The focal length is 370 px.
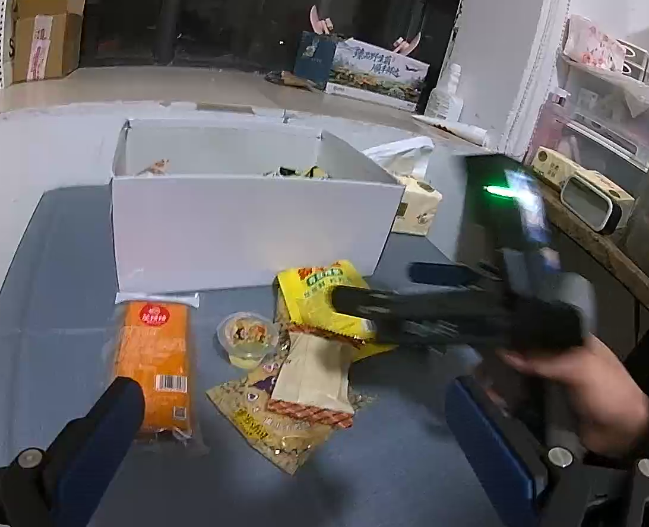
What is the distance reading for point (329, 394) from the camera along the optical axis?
0.788 feet

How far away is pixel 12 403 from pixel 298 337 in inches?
9.11

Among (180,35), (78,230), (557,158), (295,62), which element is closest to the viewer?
(78,230)

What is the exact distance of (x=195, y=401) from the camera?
9.45 inches

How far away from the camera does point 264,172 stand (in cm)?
51.2

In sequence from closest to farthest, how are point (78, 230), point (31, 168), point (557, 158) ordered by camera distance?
point (78, 230)
point (31, 168)
point (557, 158)

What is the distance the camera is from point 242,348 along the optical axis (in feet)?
0.857

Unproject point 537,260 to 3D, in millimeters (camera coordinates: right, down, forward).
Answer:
(112, -2, 168)

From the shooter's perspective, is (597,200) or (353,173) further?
(597,200)

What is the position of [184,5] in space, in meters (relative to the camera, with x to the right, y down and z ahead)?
(-0.372, -0.729, 0.776)

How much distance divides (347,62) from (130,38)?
0.601m

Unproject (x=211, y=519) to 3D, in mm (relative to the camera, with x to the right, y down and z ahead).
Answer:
(-65, 154, 172)

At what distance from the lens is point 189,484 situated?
7.34 inches

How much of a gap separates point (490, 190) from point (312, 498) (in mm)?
215

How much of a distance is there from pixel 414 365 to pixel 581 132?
84.2 cm

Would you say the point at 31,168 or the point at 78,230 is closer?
the point at 78,230

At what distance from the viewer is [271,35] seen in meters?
0.934

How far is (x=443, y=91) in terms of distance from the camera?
2.863ft

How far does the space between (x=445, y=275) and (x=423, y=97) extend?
87.8 centimetres

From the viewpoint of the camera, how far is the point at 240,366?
277mm

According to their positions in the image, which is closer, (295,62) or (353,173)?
(353,173)

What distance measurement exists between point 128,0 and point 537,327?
3.658 ft

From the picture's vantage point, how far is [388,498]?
213 mm
